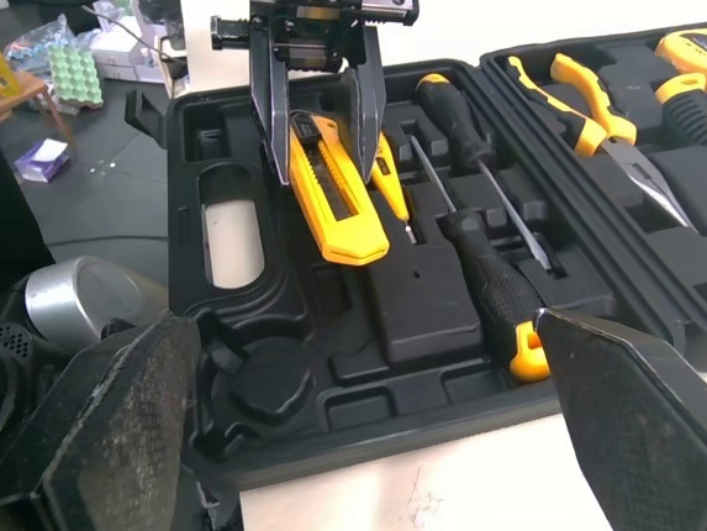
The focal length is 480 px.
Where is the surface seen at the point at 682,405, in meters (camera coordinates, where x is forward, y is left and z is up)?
(0.061, -0.042, -0.018)

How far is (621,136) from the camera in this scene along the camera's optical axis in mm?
270

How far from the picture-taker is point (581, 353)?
0.276 feet

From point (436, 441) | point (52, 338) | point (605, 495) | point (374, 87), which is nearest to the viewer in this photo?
point (605, 495)

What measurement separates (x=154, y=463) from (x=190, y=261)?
0.145 metres

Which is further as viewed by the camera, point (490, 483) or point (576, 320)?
point (490, 483)

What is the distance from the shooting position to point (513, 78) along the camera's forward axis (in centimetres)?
30.2

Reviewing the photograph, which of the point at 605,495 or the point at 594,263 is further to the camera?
the point at 594,263

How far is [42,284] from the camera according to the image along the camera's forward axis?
13.82 inches

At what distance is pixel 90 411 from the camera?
59 mm

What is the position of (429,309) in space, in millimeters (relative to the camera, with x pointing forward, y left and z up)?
(197, -31, -18)

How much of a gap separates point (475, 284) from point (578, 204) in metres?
0.070

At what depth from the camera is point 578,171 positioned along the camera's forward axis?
0.805 ft

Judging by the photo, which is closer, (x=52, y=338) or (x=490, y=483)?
(x=490, y=483)

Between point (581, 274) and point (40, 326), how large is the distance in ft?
1.151

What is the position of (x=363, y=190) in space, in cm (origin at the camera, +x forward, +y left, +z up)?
(21.6, -0.4, 3.3)

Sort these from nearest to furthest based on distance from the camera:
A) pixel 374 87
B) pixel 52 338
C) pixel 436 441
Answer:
pixel 436 441 < pixel 374 87 < pixel 52 338

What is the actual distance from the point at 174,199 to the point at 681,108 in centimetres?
28.8

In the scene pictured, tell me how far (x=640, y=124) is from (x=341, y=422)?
0.243 meters

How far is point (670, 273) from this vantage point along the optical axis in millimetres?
202

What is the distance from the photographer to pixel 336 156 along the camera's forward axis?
0.227 metres

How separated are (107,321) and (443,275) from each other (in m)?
0.267

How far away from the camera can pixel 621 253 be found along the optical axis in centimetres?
21.2
